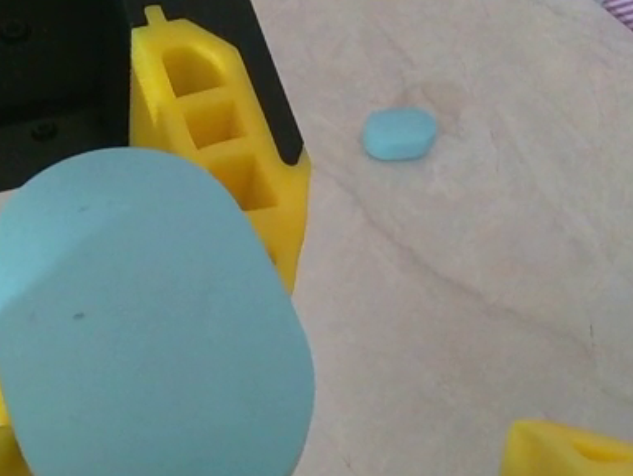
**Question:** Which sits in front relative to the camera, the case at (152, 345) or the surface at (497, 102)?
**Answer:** The case at (152, 345)

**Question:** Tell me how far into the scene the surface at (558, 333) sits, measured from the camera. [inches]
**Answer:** 18.0 inches

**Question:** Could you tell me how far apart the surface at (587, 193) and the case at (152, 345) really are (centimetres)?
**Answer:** 51.0 centimetres

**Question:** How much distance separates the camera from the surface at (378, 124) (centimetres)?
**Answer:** 53.0 centimetres

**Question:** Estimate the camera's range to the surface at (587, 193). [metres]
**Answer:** 0.532 metres

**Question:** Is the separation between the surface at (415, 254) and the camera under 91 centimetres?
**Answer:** Yes

